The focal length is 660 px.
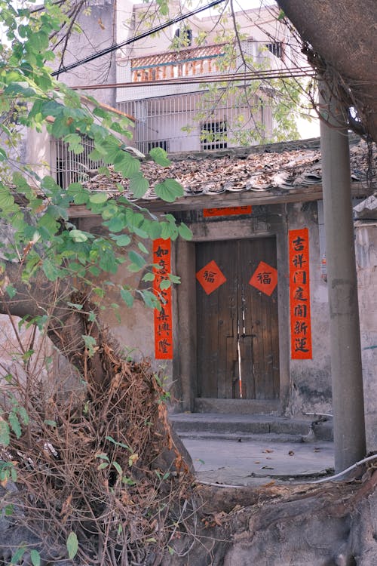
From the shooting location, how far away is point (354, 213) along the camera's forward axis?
6.62 meters

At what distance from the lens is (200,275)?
10.1 metres

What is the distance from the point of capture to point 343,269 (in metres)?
5.33

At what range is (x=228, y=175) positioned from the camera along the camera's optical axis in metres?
9.13

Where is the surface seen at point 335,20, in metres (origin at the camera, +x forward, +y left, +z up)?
(3.51, -0.78, 1.39)

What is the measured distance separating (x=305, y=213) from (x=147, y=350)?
3125 mm

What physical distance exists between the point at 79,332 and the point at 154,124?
13.0 m

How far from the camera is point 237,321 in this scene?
9852 millimetres

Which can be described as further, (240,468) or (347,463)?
(240,468)

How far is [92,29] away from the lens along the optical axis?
57.2 ft

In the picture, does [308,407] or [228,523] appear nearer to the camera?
[228,523]

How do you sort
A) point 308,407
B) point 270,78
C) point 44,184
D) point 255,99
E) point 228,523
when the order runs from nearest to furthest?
point 44,184 < point 228,523 < point 270,78 < point 308,407 < point 255,99

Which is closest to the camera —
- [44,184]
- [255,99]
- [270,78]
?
[44,184]

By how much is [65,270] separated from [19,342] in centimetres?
56

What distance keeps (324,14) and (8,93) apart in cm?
170

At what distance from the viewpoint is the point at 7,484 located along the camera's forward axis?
178 inches

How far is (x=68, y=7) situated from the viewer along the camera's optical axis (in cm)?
770

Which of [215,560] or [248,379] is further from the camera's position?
[248,379]

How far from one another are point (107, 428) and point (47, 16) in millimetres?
2552

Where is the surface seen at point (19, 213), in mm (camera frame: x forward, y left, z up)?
(3605, 922, 376)

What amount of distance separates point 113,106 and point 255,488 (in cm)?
1398

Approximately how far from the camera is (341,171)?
5371mm

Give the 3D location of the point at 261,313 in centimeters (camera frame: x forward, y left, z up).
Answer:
(970, -107, -45)
